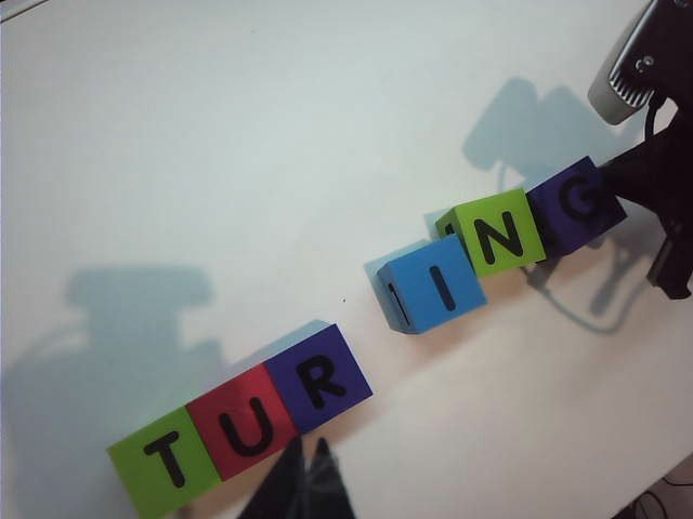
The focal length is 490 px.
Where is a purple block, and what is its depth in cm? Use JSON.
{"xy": [316, 375], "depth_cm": 30.1}
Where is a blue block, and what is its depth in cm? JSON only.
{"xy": [431, 283], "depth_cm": 31.6}
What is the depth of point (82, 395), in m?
0.34
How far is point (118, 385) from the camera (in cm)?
33.9
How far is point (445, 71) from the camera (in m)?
0.39
